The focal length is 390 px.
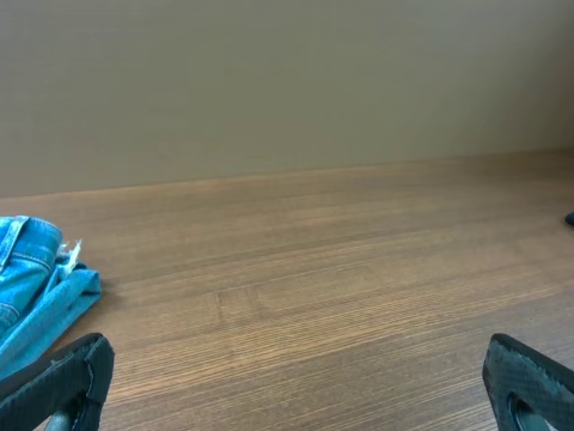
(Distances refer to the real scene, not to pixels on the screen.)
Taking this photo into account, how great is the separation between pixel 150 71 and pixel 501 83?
1.983ft

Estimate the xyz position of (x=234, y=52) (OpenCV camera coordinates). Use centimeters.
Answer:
(-7.1, -22.3, 53.3)

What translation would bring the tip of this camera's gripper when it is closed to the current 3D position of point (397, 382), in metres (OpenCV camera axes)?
(0.083, 0.095, 0.201)

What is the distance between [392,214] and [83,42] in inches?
17.77

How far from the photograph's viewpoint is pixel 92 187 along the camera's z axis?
1.867ft

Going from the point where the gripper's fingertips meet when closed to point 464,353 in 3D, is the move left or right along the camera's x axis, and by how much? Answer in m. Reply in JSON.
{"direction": "right", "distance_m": 0.149}

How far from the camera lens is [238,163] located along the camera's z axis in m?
0.621

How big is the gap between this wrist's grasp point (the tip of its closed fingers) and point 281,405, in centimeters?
20.9

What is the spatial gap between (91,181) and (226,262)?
274mm

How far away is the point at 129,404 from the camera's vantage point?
10.82 inches

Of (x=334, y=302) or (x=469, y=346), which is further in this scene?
(x=334, y=302)

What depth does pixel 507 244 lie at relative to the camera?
18.90 inches

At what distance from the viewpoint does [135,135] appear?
0.551 meters

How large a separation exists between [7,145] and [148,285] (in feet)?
0.983

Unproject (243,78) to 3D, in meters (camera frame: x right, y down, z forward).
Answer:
(-0.062, -0.195, 0.555)

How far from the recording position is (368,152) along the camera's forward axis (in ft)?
2.255

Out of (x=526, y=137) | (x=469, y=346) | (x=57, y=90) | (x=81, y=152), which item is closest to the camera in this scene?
(x=469, y=346)

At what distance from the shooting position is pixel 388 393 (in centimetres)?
28.8

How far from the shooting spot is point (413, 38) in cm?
60.0

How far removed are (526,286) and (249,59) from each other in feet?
1.476

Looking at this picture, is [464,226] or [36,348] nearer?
[36,348]

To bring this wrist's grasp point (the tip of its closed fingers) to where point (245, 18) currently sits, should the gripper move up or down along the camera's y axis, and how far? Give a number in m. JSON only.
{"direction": "up", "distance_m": 0.295}

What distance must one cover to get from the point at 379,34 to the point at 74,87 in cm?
43.1

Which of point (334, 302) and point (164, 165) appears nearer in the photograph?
point (334, 302)

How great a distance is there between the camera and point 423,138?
2.327 feet

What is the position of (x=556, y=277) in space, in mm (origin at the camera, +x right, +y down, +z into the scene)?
(305, 70, 425)

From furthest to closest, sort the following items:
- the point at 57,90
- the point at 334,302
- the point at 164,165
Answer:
the point at 164,165, the point at 57,90, the point at 334,302
